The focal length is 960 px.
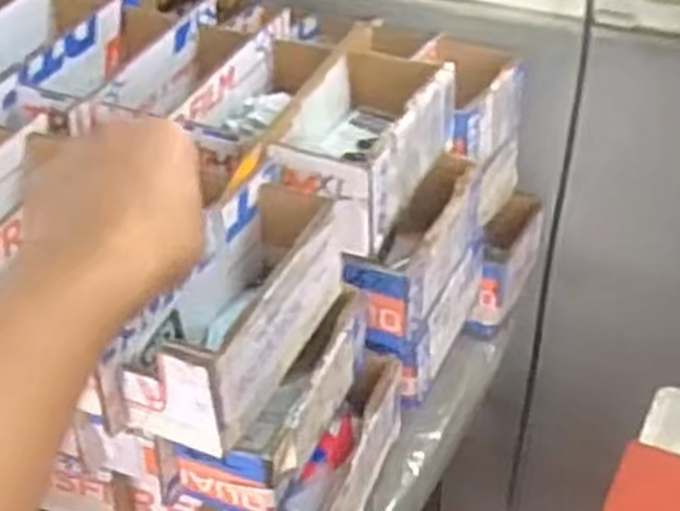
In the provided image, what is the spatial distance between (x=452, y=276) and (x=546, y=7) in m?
0.32

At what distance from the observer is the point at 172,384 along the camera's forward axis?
50.2cm

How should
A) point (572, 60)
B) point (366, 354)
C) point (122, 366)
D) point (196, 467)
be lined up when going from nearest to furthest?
1. point (122, 366)
2. point (196, 467)
3. point (366, 354)
4. point (572, 60)

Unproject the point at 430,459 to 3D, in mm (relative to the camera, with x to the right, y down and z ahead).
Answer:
(80, 180, 851)

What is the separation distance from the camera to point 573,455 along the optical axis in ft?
3.33

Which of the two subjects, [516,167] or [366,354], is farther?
[516,167]

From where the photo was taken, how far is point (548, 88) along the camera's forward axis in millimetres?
933

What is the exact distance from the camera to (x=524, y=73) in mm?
931

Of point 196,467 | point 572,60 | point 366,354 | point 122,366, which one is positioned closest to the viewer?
point 122,366

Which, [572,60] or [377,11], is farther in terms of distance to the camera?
[377,11]

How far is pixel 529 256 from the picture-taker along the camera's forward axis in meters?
1.00

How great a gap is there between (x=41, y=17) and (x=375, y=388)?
44.8 centimetres

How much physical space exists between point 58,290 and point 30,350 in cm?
2.8

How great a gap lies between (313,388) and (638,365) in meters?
0.50

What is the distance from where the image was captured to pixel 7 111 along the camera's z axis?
28.99 inches

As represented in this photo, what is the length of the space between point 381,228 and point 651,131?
1.129ft

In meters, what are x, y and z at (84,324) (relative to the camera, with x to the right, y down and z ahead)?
(-0.096, 0.026, 0.365)

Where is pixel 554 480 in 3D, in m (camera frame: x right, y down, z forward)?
(0.230, 0.241, 1.028)

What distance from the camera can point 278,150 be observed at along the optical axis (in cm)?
64.8

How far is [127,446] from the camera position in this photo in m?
0.62

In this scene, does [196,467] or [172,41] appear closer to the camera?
[196,467]

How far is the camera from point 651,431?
698mm

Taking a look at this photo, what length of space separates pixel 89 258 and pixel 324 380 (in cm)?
26.5
